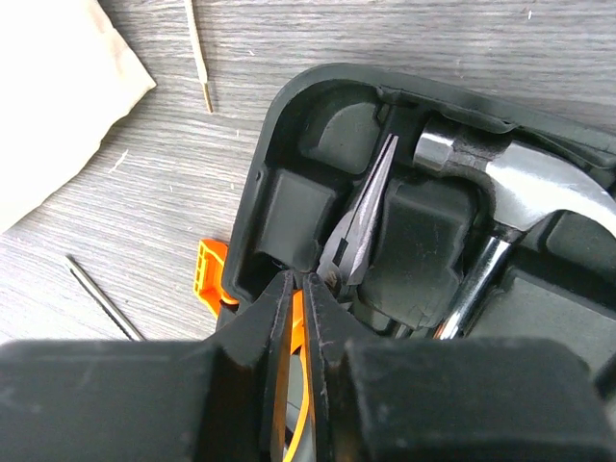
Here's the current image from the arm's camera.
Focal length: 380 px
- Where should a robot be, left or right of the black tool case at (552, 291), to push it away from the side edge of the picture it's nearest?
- right
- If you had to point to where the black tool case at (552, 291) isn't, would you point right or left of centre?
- left
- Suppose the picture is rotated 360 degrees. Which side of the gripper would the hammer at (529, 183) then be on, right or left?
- right
